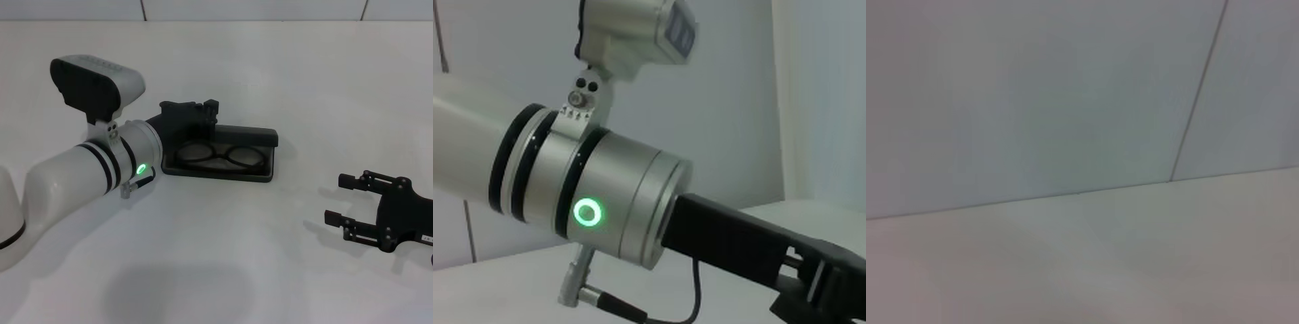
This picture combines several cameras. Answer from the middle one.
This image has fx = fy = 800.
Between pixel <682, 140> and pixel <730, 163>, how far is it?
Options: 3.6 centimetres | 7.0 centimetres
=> 7.0 centimetres
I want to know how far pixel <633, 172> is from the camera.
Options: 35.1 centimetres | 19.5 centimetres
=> 35.1 centimetres
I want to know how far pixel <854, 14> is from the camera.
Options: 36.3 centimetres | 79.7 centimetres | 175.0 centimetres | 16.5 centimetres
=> 79.7 centimetres
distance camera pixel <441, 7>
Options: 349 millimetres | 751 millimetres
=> 751 millimetres
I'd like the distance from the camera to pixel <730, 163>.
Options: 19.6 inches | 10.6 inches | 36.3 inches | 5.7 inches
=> 36.3 inches
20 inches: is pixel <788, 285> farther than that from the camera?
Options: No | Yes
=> No
